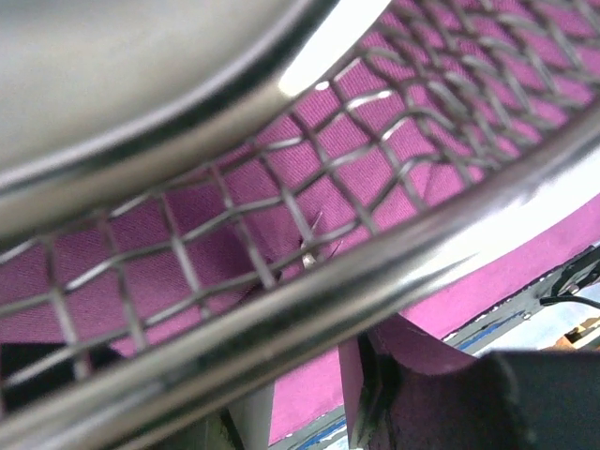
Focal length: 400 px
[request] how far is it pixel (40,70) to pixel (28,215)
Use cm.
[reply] 3.0 centimetres
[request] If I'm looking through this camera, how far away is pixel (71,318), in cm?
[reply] 11.3 centimetres
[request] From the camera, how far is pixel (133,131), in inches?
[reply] 3.4 inches
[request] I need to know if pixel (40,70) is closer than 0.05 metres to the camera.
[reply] No
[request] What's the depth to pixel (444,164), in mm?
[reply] 140 millimetres
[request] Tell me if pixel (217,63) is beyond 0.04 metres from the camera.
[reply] Yes
